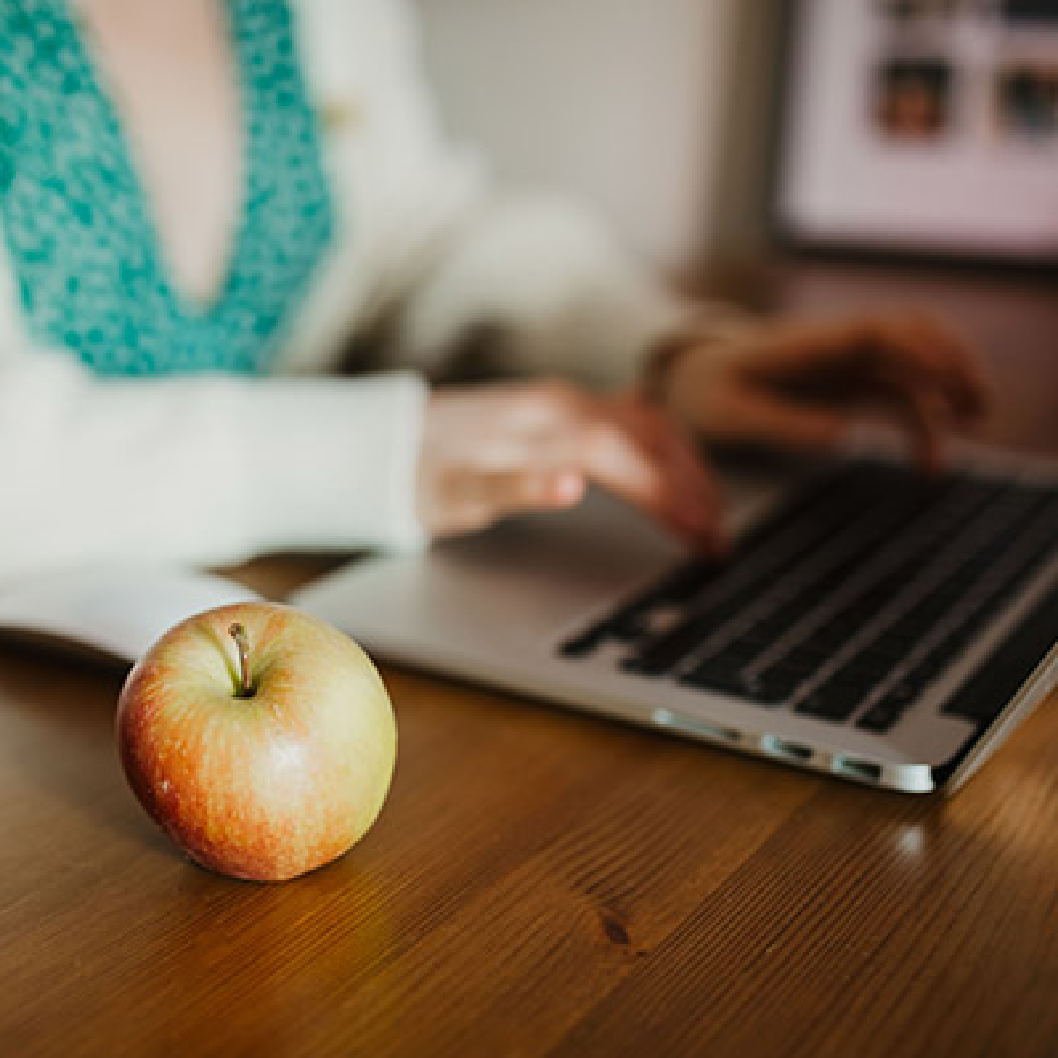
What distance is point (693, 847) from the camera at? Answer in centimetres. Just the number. 47.5
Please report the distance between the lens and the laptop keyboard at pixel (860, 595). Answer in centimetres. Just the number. 59.5
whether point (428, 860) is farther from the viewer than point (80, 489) no
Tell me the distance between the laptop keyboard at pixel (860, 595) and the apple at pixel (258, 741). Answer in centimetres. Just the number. 24.9
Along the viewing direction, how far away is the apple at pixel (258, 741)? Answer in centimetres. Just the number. 44.1
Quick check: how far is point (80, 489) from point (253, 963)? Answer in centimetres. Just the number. 21.8
